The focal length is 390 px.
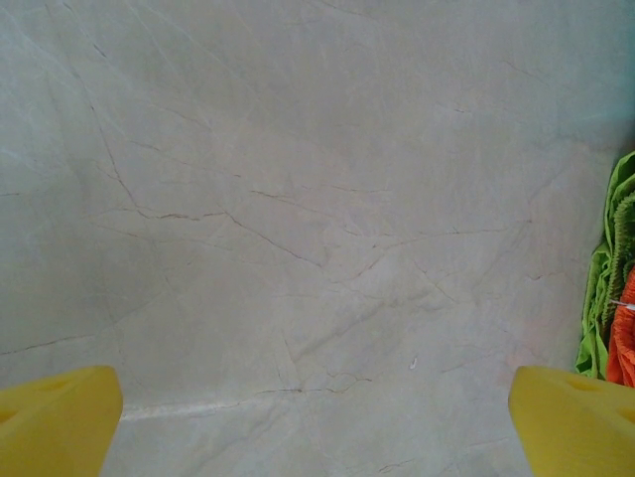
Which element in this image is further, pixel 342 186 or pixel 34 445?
pixel 342 186

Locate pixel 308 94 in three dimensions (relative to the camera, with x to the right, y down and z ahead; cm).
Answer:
(-0.2, -7.0, 18.9)

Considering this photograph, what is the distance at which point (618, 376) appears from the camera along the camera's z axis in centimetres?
38.2

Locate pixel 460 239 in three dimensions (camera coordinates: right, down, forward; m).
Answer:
(0.103, 0.000, 0.269)

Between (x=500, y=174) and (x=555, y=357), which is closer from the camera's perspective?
(x=500, y=174)

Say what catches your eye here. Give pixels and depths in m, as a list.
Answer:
- green shorts (606, 258): 0.394 m

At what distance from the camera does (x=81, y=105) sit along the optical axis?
138mm

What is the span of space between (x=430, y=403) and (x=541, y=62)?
0.273 m

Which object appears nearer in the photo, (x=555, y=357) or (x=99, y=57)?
(x=99, y=57)

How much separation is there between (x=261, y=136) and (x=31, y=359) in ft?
0.411

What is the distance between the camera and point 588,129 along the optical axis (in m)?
0.358

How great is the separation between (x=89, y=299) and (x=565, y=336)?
0.414m

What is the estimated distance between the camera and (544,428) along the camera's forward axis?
0.266 feet

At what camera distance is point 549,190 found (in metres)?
0.330

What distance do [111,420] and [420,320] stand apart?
204 mm

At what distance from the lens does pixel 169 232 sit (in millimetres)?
160

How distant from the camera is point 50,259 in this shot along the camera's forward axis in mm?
138

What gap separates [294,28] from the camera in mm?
181
